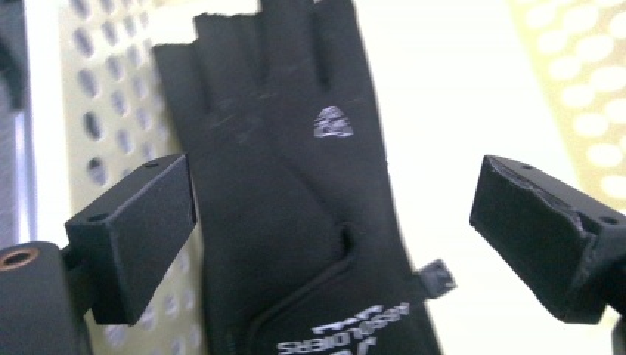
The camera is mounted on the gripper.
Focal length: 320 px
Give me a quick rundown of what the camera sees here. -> A black glove with pale printed markings is in the middle of the view, on a bright white surface. Pale yellowish panels with rows of holes are on both sides. Dark gripper jaws come in from the left and right edges.
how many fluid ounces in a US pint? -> A US pint is 16 US fluid ounces.
Which has the larger depth value, the point at (216,164) or the point at (387,74)? -> the point at (387,74)
Less than 0.27 meters between the lens and the black fingerless glove at (296,184)? -> yes
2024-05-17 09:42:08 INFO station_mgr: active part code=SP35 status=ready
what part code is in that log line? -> SP35
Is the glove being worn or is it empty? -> Empty, nobody's wearing it
